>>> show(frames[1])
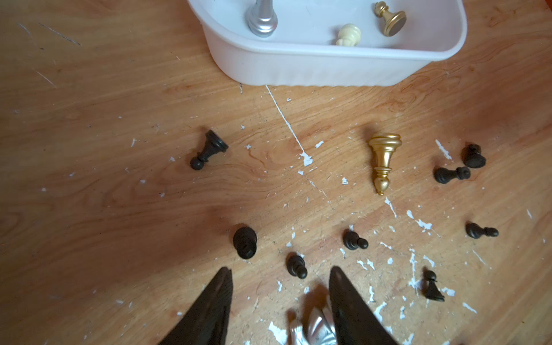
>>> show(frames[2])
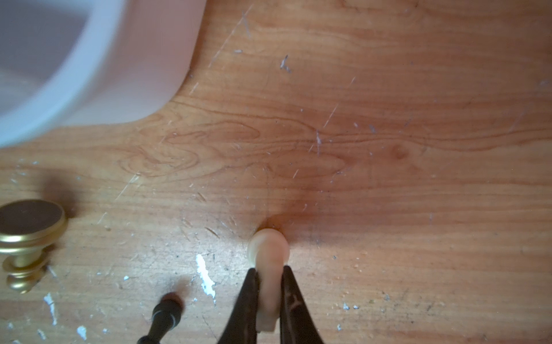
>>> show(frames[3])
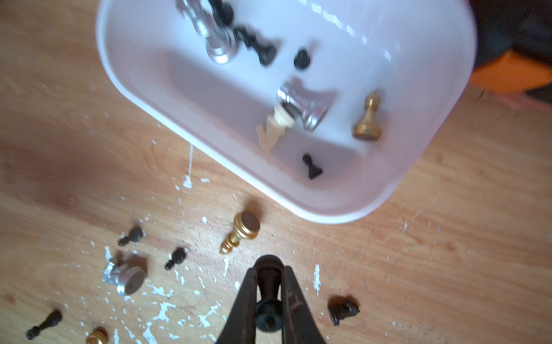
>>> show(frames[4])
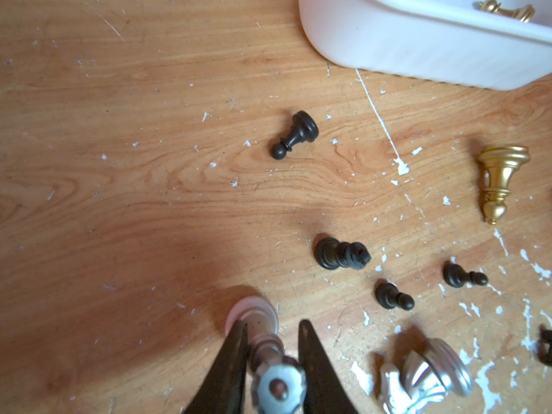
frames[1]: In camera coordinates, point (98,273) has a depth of 138 millimetres.
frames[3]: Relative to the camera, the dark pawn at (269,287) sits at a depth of 86 millimetres.
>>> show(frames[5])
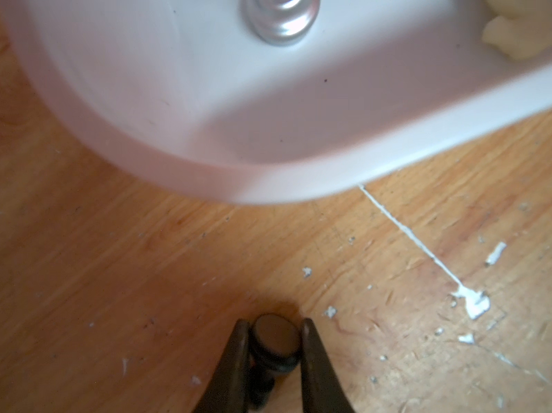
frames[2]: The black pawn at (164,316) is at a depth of 115 millimetres.
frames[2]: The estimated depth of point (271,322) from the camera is 78 millimetres.
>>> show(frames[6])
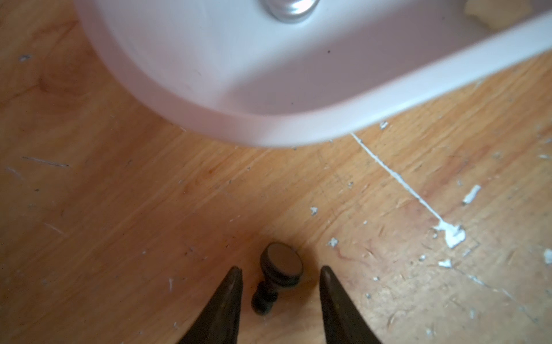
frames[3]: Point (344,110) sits 188 millimetres from the camera.
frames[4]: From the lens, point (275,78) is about 168 millimetres away.
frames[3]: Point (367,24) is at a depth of 176 millimetres.
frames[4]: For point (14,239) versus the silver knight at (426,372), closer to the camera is point (14,239).
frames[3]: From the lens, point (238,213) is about 218 millimetres away.
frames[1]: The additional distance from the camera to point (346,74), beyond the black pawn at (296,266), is 25 millimetres.
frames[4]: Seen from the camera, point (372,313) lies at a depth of 157 millimetres.
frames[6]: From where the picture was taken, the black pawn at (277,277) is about 86 millimetres away.
